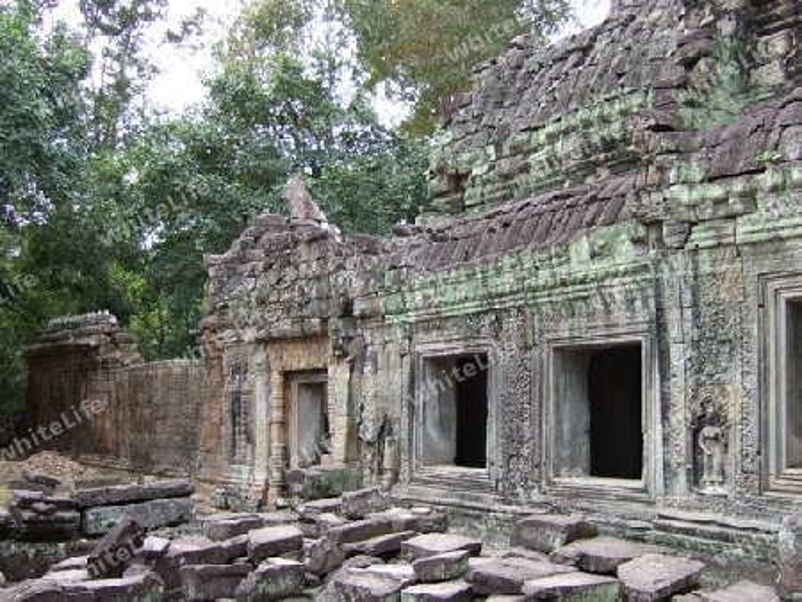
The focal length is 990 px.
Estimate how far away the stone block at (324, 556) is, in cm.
752.0
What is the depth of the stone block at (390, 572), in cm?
670.7
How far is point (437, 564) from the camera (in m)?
6.512
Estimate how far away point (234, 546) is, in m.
7.908
